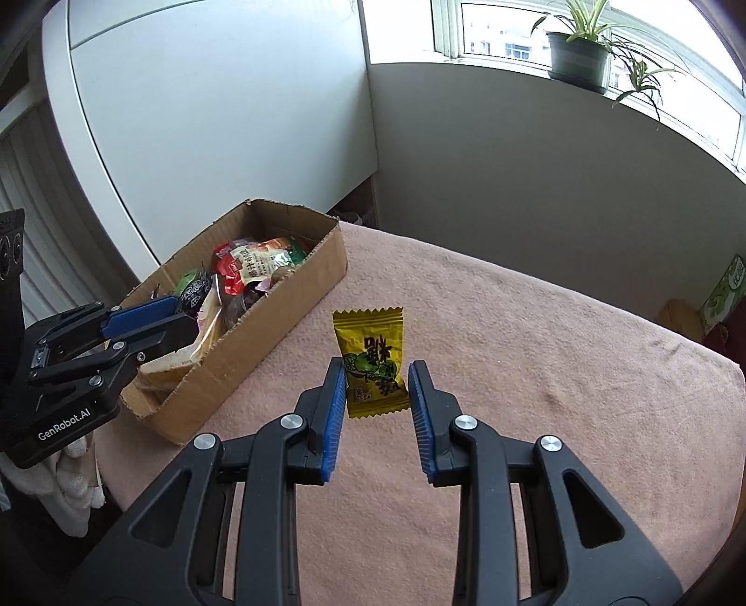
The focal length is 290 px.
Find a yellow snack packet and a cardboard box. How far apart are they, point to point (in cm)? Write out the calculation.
Yellow snack packet: at (371, 335), depth ~ 11.0 cm
Cardboard box: at (177, 417), depth ~ 16.8 cm
Offset in the image plane ~ 17.1 cm
Depth offset = 16.8 - 11.0 = 5.8 cm
Total distance = sqrt(offset in the image plane**2 + depth offset**2) = sqrt(17.1**2 + 5.8**2) = 18.1 cm
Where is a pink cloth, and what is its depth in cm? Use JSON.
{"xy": [535, 358], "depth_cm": 21.8}
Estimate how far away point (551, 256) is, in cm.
67.6
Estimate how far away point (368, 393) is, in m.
0.113
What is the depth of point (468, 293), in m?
0.275
